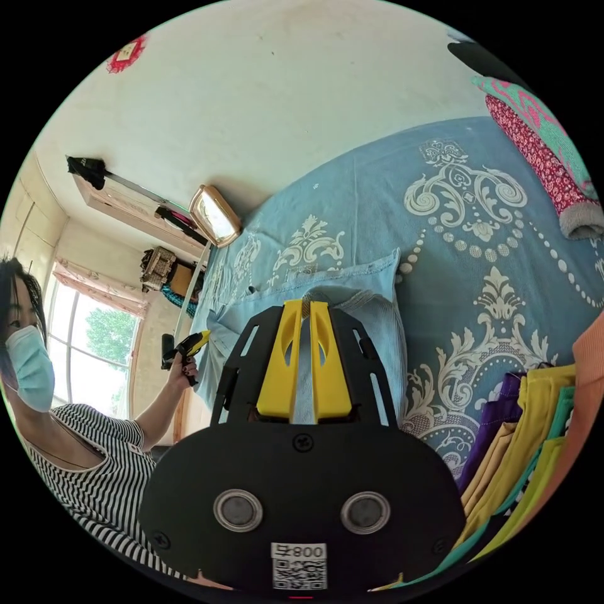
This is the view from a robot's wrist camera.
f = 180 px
Which one is farther, camera-wise: the point at column 455, row 352 or the point at column 185, row 419?

the point at column 185, row 419

Which one is farther, camera-wise: the point at column 294, row 153 or the point at column 281, row 173?

the point at column 281, row 173

Which one is farther, camera-wise: the point at column 410, row 395 or the point at column 239, row 166?

the point at column 239, row 166

quick q: the point at column 300, row 177 under 30 cm from the cam? Answer yes or no.

no

Length of the straight line joining the point at column 294, row 153 and the point at column 185, row 419, in cm?

440.5 cm

Straight-line distance, the point at column 281, row 173 to the point at column 239, row 166, in cm?

22.5 cm

